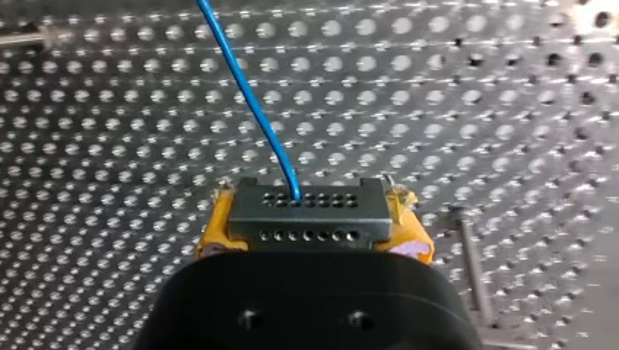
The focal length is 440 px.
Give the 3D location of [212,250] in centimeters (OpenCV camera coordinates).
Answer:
(-2.8, 2.1, 12.8)

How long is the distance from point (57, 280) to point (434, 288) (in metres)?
0.403

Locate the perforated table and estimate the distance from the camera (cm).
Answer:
[110, 146], 32.2 cm

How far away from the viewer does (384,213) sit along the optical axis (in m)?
0.128

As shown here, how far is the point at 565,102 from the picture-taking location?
24.3 cm

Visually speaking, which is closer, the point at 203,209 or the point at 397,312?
the point at 397,312

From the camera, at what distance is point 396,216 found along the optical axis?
0.450 feet

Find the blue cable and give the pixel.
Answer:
[248, 102]

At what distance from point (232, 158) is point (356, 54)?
0.110 metres

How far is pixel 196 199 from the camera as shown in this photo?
0.324 m

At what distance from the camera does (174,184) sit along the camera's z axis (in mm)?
323

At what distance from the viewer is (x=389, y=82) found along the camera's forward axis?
260 mm

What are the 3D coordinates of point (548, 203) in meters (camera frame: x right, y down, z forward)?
(0.146, 0.014, 0.268)

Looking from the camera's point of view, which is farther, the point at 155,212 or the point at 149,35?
the point at 155,212

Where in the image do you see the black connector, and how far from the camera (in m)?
(305, 212), 0.128 m

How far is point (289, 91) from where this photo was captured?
10.86 inches

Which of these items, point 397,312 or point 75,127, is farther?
point 75,127

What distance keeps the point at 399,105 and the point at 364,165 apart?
0.147 feet

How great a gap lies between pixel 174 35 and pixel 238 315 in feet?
0.804

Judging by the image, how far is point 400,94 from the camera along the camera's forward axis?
0.859ft
